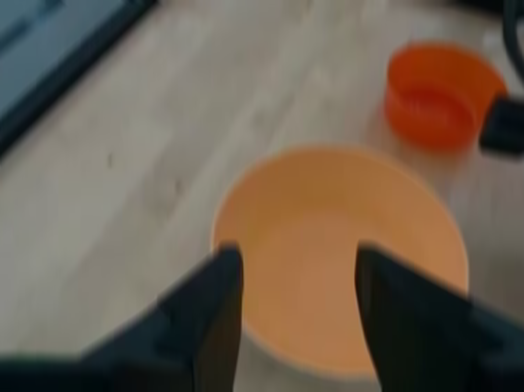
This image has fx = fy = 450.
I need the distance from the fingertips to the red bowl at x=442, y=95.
The gap is 43.7 cm.
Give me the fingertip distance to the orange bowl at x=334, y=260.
It measures 25.3 cm.
